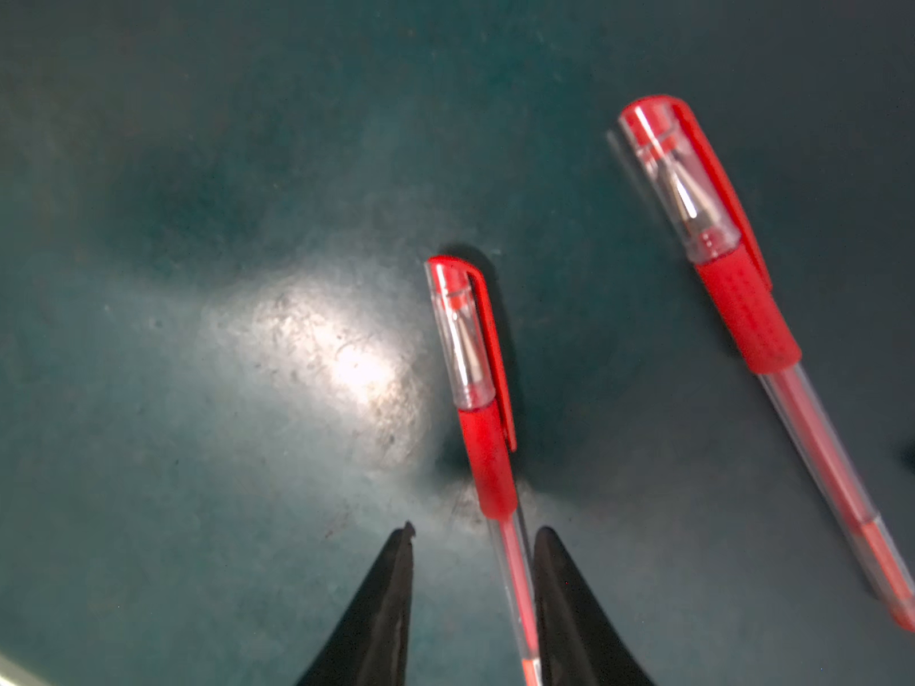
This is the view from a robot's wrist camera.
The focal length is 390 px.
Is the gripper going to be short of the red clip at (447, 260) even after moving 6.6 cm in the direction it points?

No

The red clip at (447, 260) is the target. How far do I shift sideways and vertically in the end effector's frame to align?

0.5 cm to the left, 6.0 cm up

